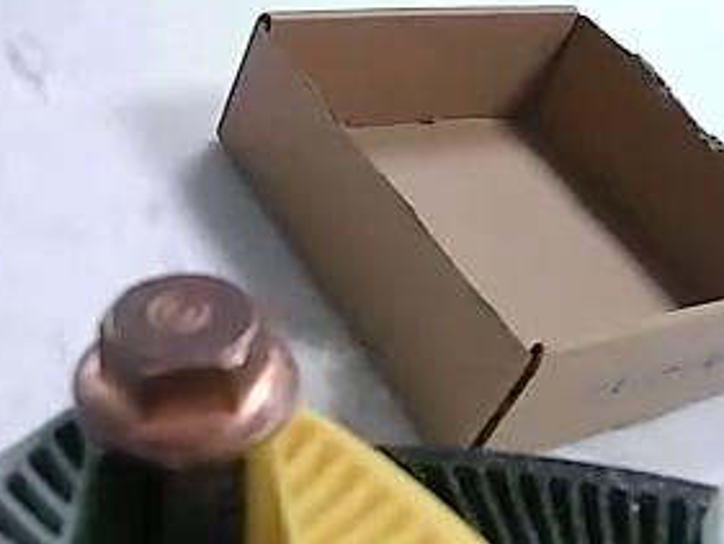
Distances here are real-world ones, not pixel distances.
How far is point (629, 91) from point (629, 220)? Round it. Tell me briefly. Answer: The distance is about 5 cm.
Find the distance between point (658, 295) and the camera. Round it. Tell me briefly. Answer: It's about 41 cm away.
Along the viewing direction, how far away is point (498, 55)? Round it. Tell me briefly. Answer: Around 42 cm.
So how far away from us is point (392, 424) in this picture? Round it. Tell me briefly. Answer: Looks like 31 cm.
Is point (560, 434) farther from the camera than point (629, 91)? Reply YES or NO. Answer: NO
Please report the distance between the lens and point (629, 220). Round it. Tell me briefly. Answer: Depth: 43 cm.
